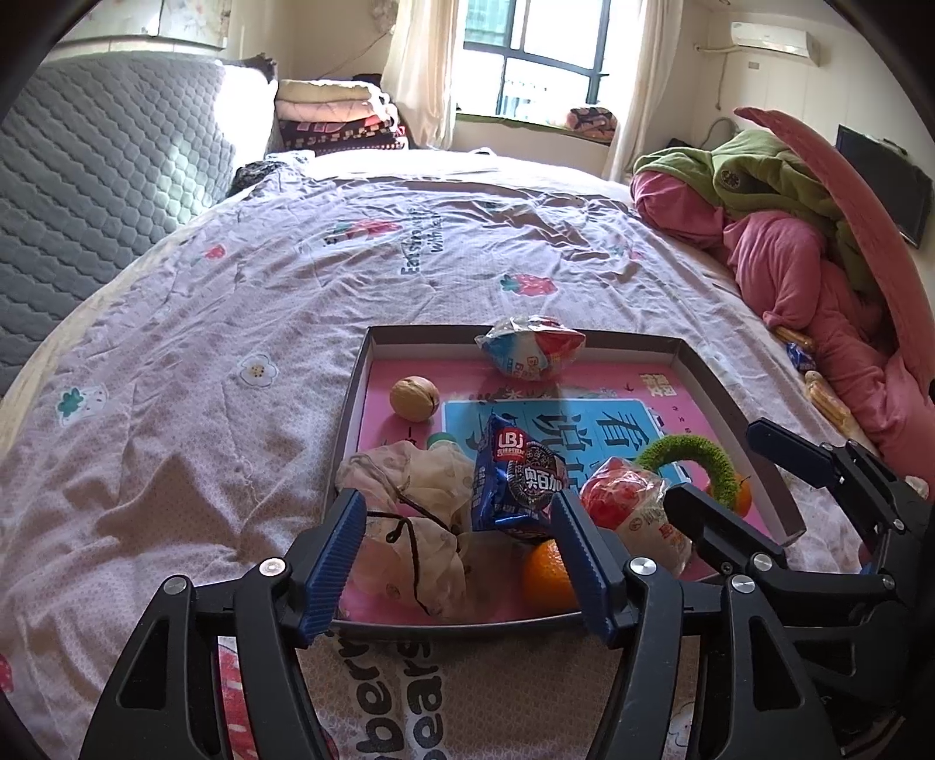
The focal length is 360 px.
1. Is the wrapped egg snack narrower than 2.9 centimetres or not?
no
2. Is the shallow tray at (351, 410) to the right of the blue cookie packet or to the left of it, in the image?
left
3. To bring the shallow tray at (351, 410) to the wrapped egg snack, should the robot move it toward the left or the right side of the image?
right
